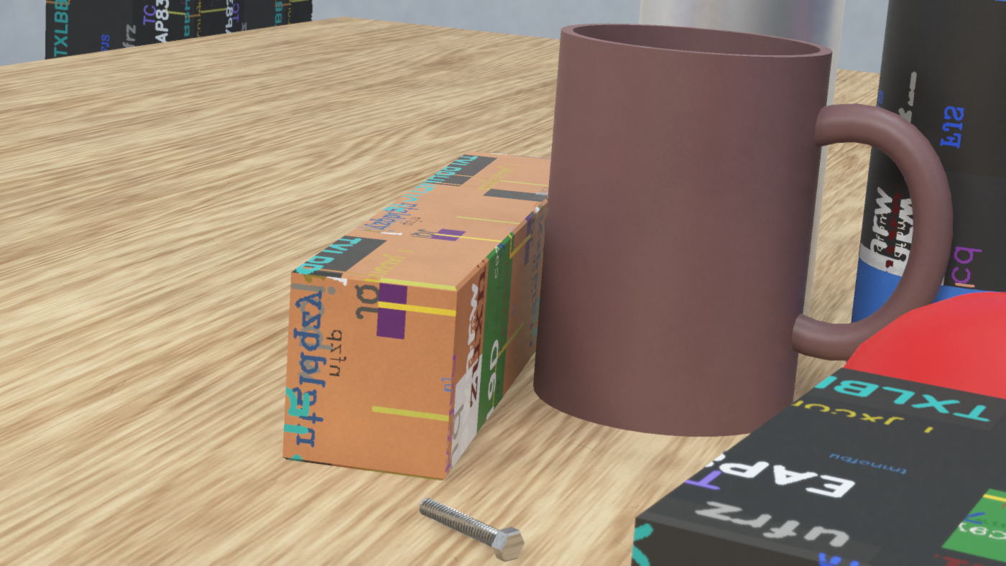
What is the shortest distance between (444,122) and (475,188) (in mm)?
444

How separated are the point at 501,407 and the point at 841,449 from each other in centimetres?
22.8

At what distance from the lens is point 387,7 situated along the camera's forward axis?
4.098 metres

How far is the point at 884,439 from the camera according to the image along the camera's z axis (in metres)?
0.268

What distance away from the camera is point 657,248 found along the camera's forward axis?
0.461m

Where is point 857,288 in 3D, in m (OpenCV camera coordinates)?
(0.099, 0.002, 0.510)

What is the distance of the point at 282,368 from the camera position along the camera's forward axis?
0.505m

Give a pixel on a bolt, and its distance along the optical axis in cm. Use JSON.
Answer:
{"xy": [476, 529], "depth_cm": 38.5}

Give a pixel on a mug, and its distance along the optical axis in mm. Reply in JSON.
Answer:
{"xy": [703, 225], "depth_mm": 458}

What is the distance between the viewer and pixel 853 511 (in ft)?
0.777

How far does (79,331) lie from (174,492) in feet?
0.443

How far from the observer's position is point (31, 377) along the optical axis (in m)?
0.481

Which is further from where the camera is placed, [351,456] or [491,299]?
[491,299]

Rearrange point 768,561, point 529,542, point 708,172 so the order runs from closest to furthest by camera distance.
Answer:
1. point 768,561
2. point 529,542
3. point 708,172

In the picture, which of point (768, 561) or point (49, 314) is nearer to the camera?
point (768, 561)

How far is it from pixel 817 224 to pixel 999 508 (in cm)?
35.8

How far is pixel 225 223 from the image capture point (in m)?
0.687

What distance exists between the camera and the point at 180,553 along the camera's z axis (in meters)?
0.372

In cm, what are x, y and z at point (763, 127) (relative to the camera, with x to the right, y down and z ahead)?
(6.5, -3.9, 45.6)
